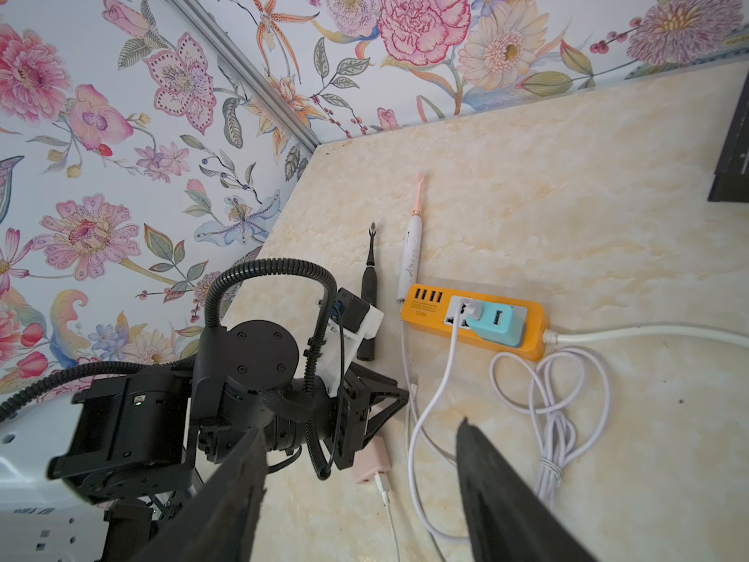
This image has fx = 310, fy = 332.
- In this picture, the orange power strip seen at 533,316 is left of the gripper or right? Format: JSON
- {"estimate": "right"}
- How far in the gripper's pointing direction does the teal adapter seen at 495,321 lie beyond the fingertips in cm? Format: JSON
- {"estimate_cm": 17.5}
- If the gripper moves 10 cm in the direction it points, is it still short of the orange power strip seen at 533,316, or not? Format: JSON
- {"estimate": true}
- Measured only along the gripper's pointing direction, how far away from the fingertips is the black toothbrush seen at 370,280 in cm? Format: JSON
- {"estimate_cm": 35.6}
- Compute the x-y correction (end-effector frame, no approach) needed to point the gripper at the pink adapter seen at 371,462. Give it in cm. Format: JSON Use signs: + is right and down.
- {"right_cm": 0.8, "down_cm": 25.0}
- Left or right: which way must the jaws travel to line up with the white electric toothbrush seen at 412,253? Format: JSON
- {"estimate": "right"}
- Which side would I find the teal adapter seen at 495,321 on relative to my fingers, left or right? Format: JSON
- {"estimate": "right"}
